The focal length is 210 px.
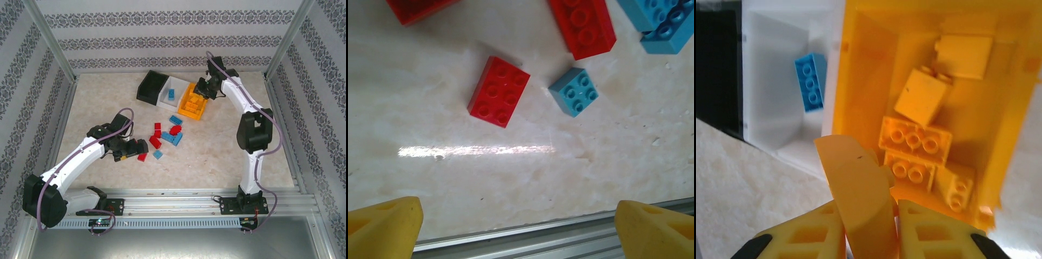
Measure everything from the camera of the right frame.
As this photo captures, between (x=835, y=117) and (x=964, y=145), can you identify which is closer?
(x=835, y=117)

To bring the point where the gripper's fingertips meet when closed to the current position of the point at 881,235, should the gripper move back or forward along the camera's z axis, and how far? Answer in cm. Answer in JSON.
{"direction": "back", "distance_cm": 2.2}

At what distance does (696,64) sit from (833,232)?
318 millimetres

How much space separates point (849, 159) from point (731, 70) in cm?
23.8

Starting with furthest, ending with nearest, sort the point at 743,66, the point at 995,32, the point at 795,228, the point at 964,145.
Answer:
the point at 743,66
the point at 964,145
the point at 995,32
the point at 795,228

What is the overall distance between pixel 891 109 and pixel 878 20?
0.086 meters

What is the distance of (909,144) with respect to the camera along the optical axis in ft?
0.643

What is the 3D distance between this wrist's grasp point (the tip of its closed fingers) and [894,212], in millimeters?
14

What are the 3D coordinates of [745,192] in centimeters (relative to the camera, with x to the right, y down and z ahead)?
(-23.8, 11.8, 40.6)

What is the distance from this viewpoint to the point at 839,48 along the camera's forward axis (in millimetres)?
154

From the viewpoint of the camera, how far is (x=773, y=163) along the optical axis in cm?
34.7

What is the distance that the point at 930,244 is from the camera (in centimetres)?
5.9

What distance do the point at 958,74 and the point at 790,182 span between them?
0.283 m

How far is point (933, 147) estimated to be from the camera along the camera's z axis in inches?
7.47

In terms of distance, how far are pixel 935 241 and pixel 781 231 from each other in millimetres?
46

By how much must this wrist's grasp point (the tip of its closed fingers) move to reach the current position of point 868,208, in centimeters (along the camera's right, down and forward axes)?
(-0.1, -1.0, -2.4)

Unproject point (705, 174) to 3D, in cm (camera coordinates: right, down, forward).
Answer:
(-37.7, 9.8, 48.3)

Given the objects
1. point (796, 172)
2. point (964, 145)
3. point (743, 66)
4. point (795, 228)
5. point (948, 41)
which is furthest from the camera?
point (796, 172)

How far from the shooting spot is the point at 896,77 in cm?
20.8

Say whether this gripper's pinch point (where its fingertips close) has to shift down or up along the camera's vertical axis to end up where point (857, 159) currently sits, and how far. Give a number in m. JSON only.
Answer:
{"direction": "up", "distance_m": 0.024}

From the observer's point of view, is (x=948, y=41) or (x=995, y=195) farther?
(x=948, y=41)

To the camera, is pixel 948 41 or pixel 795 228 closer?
pixel 795 228

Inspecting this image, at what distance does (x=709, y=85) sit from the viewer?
0.934 feet

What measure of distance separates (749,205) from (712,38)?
30.1cm

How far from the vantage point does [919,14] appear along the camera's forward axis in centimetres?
13.3

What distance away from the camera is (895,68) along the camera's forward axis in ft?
0.672

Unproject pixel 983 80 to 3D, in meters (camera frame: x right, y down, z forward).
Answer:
(0.095, -0.043, 0.176)
